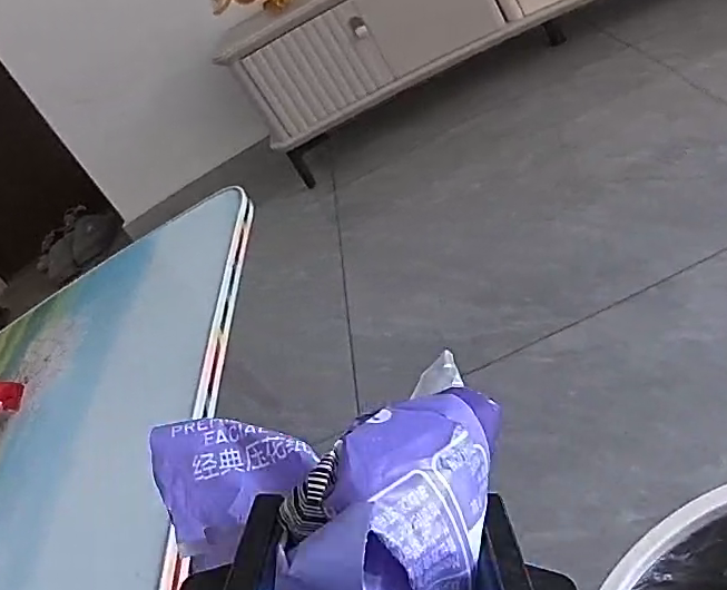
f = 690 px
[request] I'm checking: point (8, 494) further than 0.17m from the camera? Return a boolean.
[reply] True
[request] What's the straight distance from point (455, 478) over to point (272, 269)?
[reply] Around 1.40m.
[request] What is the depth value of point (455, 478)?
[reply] The camera is 0.10m from point (455, 478).
